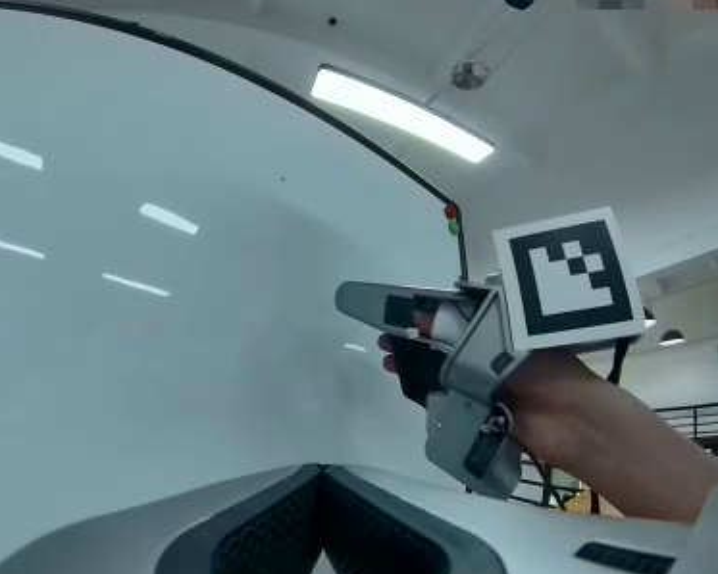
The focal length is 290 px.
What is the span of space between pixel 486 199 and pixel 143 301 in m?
3.547

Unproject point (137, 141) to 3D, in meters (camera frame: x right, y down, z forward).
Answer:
(-0.207, -0.147, 0.222)

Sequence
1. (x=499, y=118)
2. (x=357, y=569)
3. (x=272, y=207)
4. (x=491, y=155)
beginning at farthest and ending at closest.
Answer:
(x=491, y=155) → (x=499, y=118) → (x=272, y=207) → (x=357, y=569)

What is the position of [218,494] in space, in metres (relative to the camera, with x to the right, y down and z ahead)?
(-0.041, 0.061, 0.067)

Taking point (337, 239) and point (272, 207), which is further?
point (337, 239)

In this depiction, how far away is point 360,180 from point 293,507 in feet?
1.359

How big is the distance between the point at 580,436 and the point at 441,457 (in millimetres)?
86

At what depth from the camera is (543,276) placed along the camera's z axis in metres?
0.136

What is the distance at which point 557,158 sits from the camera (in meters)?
2.485

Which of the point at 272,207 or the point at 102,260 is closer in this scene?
the point at 102,260

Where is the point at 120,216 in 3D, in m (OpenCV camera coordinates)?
(-0.199, -0.065, 0.199)

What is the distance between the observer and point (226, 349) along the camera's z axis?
231mm

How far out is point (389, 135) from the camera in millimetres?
2301

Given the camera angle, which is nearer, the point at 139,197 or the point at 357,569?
the point at 357,569

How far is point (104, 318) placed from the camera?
17.3 centimetres

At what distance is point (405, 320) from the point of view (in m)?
0.184

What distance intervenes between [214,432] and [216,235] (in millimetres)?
177

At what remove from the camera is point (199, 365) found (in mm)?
212

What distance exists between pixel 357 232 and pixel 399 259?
8.3 cm

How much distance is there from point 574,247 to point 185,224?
0.942 feet

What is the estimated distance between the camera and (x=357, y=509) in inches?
2.94

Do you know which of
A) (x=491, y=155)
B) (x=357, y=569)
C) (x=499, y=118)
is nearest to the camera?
(x=357, y=569)

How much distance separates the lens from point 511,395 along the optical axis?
0.158 metres
